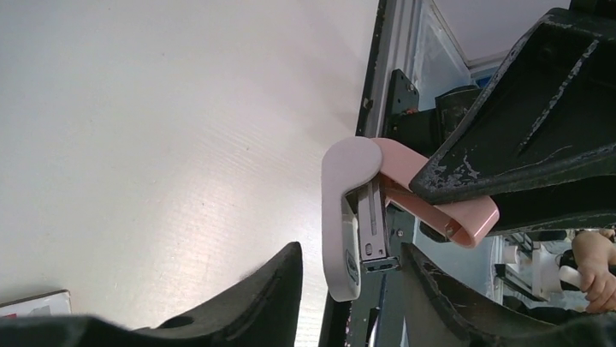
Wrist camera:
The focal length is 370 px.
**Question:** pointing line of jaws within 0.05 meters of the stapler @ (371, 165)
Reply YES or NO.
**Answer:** YES

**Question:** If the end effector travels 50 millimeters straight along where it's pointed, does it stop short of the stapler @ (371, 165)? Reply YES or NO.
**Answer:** NO

